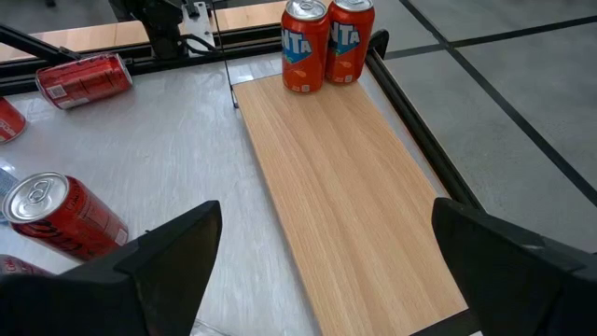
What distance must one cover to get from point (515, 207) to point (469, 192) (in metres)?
1.20

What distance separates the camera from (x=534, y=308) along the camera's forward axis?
69mm

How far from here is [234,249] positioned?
380 mm

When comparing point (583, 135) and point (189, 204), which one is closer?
point (189, 204)

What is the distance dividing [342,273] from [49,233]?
0.939 feet

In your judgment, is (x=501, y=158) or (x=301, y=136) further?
(x=501, y=158)

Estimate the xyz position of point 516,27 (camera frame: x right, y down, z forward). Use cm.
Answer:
(157.0, -101.4, 215.2)

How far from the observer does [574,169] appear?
146.5cm

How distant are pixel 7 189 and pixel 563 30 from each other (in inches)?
119.71

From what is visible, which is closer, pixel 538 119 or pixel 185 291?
pixel 185 291

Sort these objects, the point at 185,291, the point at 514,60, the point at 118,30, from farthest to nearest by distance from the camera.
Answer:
the point at 514,60 → the point at 118,30 → the point at 185,291

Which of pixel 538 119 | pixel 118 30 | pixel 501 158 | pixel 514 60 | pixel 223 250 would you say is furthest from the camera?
pixel 514 60

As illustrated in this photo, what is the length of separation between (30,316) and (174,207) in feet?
1.31

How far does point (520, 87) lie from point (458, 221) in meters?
2.19

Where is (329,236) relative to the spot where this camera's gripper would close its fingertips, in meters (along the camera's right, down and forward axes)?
(0.025, 0.059, 0.236)

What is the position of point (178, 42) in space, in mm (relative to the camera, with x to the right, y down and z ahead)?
(-221, -233, 555)

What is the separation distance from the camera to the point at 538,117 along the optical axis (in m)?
1.66

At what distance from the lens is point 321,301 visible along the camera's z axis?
1.002 feet

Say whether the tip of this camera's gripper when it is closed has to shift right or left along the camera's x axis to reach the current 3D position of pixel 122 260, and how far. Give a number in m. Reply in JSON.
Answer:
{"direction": "left", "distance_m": 0.047}

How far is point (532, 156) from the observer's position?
1.50m

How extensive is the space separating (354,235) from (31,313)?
0.33m

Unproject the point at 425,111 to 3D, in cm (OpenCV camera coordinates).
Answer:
(70.5, -31.4, 166.3)

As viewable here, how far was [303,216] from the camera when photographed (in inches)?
14.16

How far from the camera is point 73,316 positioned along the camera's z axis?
4.3cm

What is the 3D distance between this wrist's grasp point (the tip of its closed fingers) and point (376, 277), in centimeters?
24.3

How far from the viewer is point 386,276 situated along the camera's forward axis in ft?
1.05

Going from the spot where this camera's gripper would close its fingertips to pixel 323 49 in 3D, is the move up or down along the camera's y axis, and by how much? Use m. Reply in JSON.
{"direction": "up", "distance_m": 0.183}
